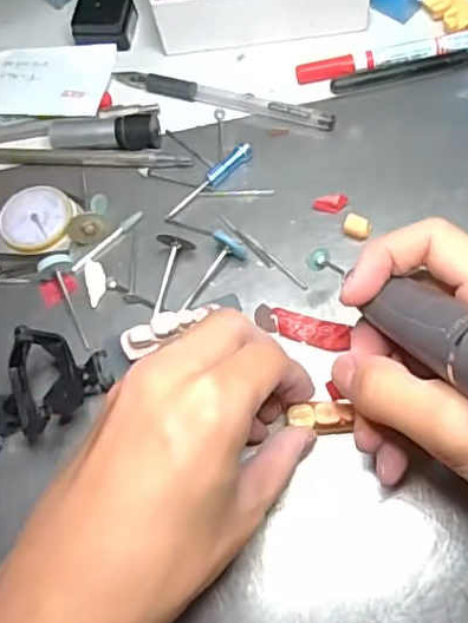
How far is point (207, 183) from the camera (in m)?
0.35
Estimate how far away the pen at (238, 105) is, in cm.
38.2
